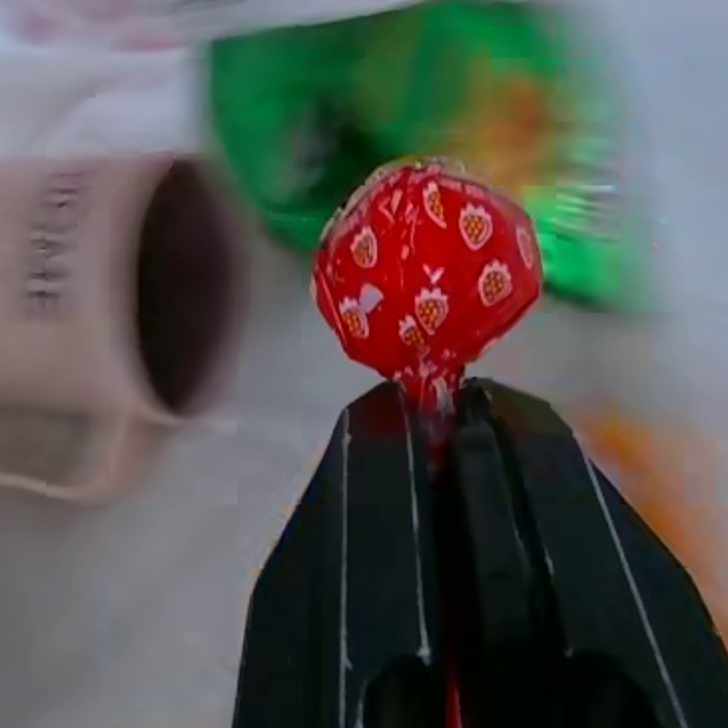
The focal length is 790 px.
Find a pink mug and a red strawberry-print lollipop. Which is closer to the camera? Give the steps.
Pink mug: pixel (56, 294), depth: about 20.1 cm
Red strawberry-print lollipop: pixel (425, 272), depth: about 9.2 cm
Depths: 9.2 < 20.1
Answer: red strawberry-print lollipop
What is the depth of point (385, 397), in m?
0.090
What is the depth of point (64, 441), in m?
0.233
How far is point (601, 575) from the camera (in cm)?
6.1
